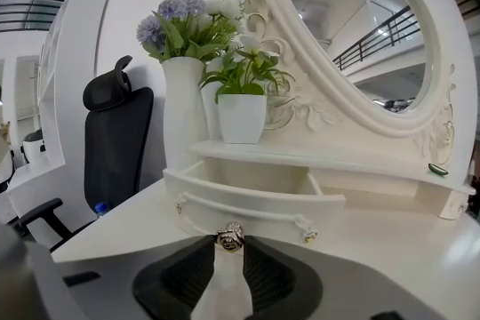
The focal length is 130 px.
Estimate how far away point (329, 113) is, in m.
0.214
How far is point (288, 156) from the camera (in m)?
0.142
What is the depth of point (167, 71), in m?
0.189
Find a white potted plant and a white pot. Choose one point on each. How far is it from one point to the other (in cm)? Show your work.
White potted plant: at (244, 63), depth ≈ 14.6 cm
White pot: at (242, 113), depth ≈ 16.9 cm
Offset across the image ≈ 6.3 cm
Depth offset = 16.9 - 14.6 = 2.3 cm
Total distance = √(offset across the image² + depth offset²) = √(6.3² + 2.3²) = 6.7 cm
